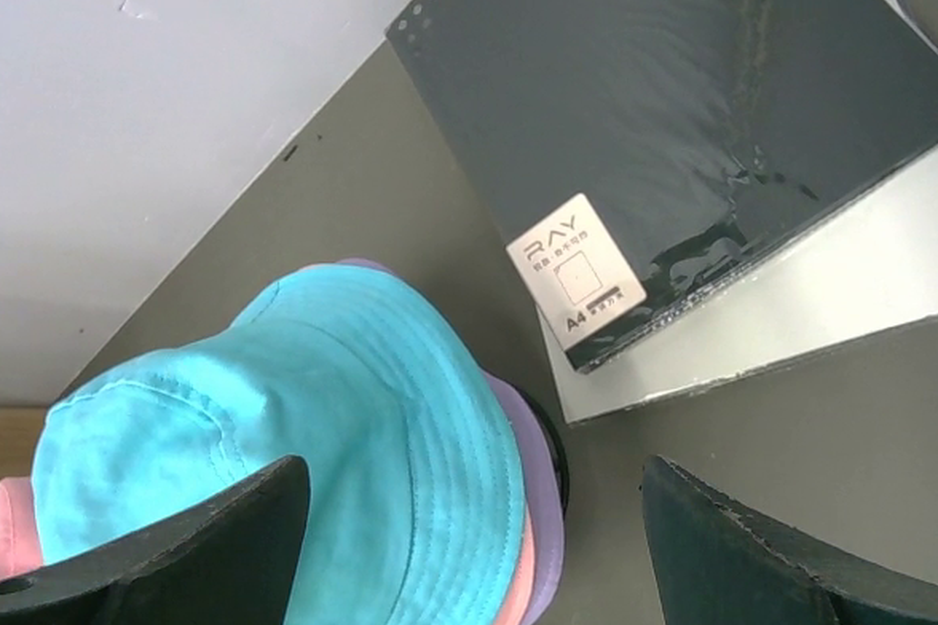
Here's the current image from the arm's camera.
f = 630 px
Operator: Making a two-panel strip of the black folder and the teal hat arranged as they are in the photo, which panel goes on the right, the black folder or the teal hat?
Robot: The black folder
Operator: In an image editor, if I drag the teal hat horizontally until it overlaps the gripper, which direction, right or left, do I drag?
Robot: Right
